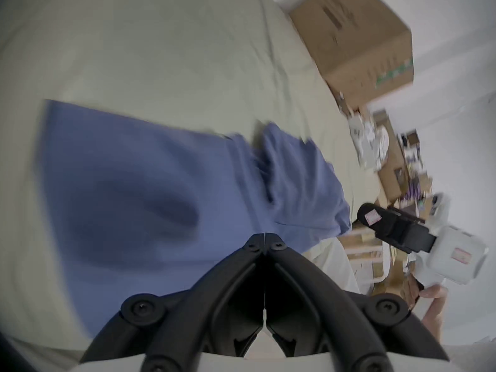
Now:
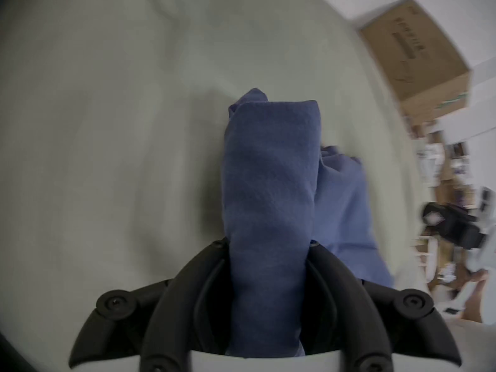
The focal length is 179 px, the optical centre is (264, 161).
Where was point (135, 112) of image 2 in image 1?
out of view
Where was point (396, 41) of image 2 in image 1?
[322, 17]
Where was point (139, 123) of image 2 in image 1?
out of view
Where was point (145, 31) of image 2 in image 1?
out of view
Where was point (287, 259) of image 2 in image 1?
moved
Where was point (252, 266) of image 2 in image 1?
moved
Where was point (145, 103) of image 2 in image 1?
out of view
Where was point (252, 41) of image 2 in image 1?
out of view
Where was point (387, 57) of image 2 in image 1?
[311, 34]
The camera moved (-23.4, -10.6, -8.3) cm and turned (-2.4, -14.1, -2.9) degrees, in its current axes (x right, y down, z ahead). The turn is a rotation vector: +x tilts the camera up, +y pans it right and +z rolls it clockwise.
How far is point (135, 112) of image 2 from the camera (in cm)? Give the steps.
Match in image 1: out of view, so can't triangulate
Depth by eye ≈ 10.8 cm
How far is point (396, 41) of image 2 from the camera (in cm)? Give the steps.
Match in image 1: (322, 17)
Lens distortion: too large to triangulate
Depth by eye ≈ 68.4 cm
